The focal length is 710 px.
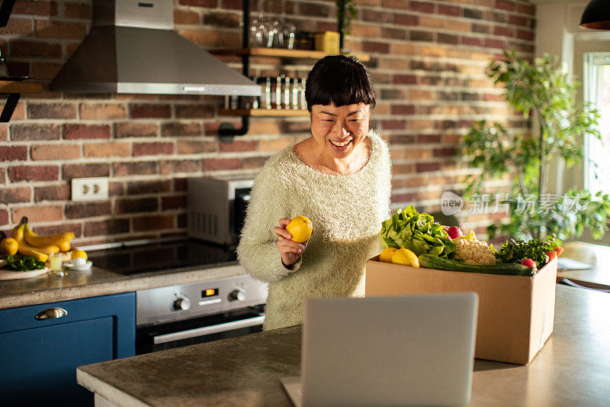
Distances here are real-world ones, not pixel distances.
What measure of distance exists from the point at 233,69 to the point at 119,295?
1.24 m

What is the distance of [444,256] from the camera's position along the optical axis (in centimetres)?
160

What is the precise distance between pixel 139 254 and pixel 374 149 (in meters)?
1.36

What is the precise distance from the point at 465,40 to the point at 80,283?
3.08 m

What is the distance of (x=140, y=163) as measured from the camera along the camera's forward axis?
10.7ft

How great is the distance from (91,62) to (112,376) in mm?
1737

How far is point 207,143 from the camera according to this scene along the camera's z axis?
11.3 ft

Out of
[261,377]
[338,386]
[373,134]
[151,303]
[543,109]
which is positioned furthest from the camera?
[543,109]

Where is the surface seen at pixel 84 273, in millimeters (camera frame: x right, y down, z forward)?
(-836, 266, 2670)

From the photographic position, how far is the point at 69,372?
98.5 inches

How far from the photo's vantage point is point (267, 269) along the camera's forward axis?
1.87 m

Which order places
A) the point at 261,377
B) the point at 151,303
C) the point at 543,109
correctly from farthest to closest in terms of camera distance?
the point at 543,109, the point at 151,303, the point at 261,377

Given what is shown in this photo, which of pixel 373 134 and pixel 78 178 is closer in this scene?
pixel 373 134

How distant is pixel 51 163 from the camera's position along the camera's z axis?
9.84 feet

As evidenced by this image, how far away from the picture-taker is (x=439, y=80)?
446 centimetres

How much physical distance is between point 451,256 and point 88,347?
1.50 m

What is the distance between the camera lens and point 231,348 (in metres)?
1.59

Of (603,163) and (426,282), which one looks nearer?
(426,282)

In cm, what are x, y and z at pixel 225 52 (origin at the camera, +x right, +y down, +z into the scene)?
(-38, -72, 334)

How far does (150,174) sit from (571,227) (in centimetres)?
265

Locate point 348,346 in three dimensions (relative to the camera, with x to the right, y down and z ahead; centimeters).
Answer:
(7, 23, 115)

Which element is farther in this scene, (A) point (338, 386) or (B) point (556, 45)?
(B) point (556, 45)

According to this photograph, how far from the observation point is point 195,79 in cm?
291
